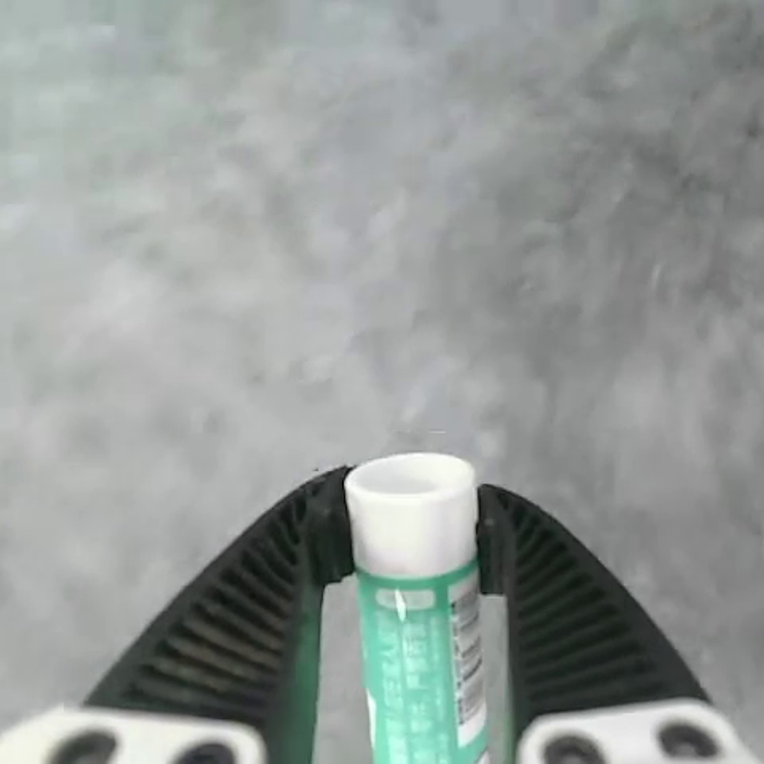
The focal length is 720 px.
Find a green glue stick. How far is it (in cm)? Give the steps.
Position in the image: (411, 723)
Edges: (360, 613), (478, 607)
Size in pixels = sqrt((478 - 360)^2 + (613 - 607)^2) = 118 px
Actual size ≈ 2.0 cm
Distance from the camera = focal length * actual size / size in pixels = 720 * 2.0 / 118 = 12.2 cm
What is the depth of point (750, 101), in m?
0.14
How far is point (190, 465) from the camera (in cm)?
16.6
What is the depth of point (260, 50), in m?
0.13
